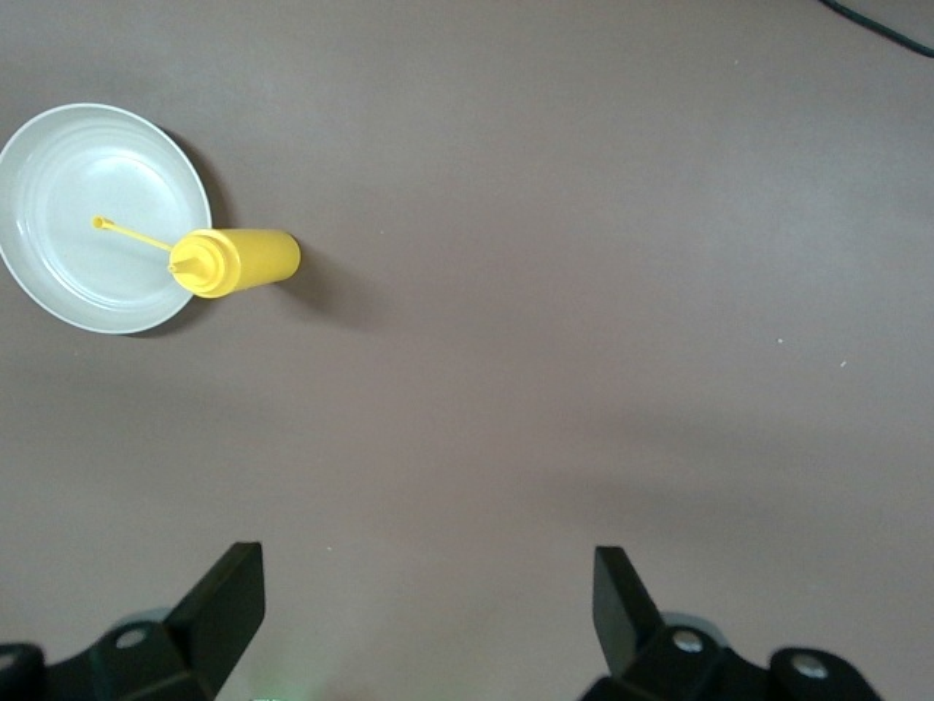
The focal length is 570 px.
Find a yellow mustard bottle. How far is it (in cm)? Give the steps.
Location: (241, 259)
Edge pixels: (234, 230), (234, 291)
Apparent size = 291 - 230 = 61 px
Real size ~ 4.4 cm
Distance = focal length * real size / apparent size = 570 * 4.4 / 61 = 41.1 cm
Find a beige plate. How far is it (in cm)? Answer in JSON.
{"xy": [83, 218], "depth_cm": 51.5}
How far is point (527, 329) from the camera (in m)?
0.527
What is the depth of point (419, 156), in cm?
49.9
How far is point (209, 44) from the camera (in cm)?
48.8
